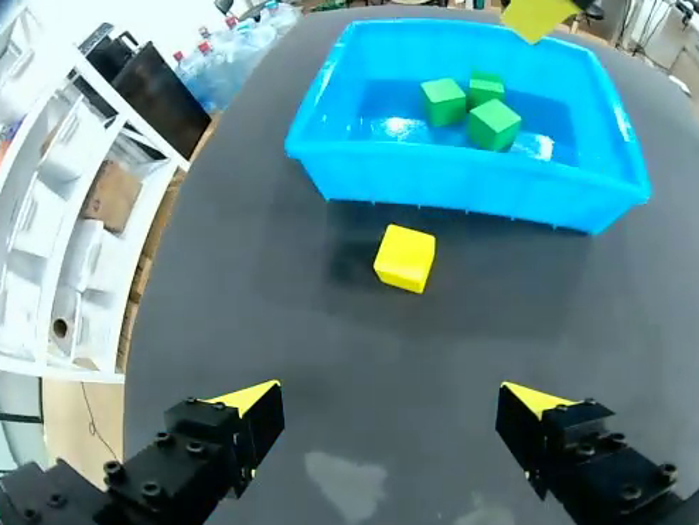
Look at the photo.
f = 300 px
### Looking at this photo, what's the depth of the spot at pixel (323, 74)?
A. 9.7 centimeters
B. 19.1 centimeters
B

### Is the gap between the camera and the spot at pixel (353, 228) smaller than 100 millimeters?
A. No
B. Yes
A

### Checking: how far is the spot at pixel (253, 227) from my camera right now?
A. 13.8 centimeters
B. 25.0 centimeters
B

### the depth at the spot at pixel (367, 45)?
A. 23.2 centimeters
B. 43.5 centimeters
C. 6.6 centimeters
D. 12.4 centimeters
A

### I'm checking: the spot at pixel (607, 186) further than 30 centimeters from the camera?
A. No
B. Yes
A

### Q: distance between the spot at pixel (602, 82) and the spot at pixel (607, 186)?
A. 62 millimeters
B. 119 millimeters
B

